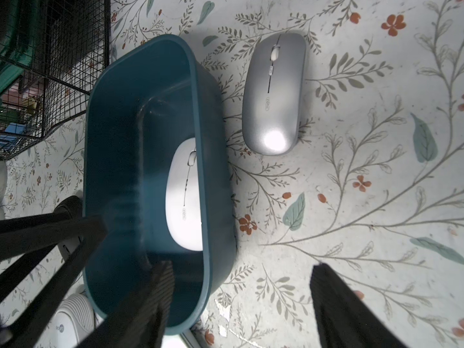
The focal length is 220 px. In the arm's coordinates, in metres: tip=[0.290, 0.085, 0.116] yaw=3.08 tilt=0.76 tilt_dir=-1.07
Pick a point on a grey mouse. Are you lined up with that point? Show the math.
Grey mouse: pixel (273, 87)
Where the gripper would land if it went straight down: (301, 230)
Error right in the image ≈ -0.015 m
Error up in the image ≈ 0.119 m
Image right, in the arm's axes = (cos(yaw), sin(yaw)) = (cos(3.08), sin(3.08)) = (-0.998, 0.062)
Image up, in the arm's axes = (-sin(yaw), cos(yaw)) = (-0.062, -0.998)
Move = error right × image right + error up × image up = -0.015 × (-0.998, 0.062) + 0.119 × (-0.062, -0.998) = (0.008, -0.120) m
New position = tip + move = (0.290, 0.085) + (0.008, -0.120) = (0.298, -0.035) m
Distance to move = √(0.008² + (-0.120)²) = 0.120 m
Lined up (within 0.02 m)? 0.120 ≥ 0.02, so no
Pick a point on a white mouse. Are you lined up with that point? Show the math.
White mouse: pixel (183, 210)
Where the gripper would land if it went straight down: (301, 230)
Error right in the image ≈ -0.109 m
Error up in the image ≈ 0.014 m
Image right, in the arm's axes = (cos(yaw), sin(yaw)) = (cos(3.08), sin(3.08)) = (-0.998, 0.062)
Image up, in the arm's axes = (-sin(yaw), cos(yaw)) = (-0.062, -0.998)
Move = error right × image right + error up × image up = -0.109 × (-0.998, 0.062) + 0.014 × (-0.062, -0.998) = (0.108, -0.021) m
New position = tip + move = (0.290, 0.085) + (0.108, -0.021) = (0.398, 0.064) m
Distance to move = √(0.108² + (-0.021)²) = 0.110 m
Lined up (within 0.02 m)? 0.110 ≥ 0.02, so no
